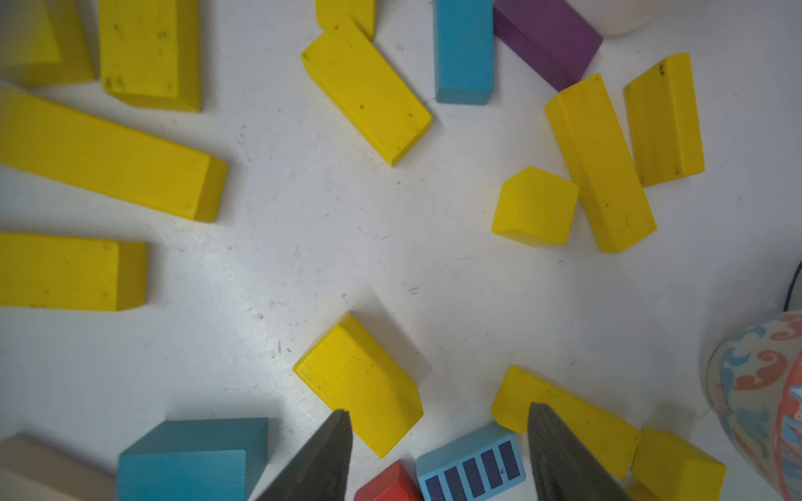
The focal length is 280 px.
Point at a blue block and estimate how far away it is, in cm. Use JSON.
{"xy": [196, 460], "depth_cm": 12.6}
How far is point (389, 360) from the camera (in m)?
0.16
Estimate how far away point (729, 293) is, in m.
0.20
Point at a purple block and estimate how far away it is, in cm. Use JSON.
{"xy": [541, 28], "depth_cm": 15.7}
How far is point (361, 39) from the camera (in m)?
0.14
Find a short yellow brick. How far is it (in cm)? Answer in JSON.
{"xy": [349, 371], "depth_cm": 13.8}
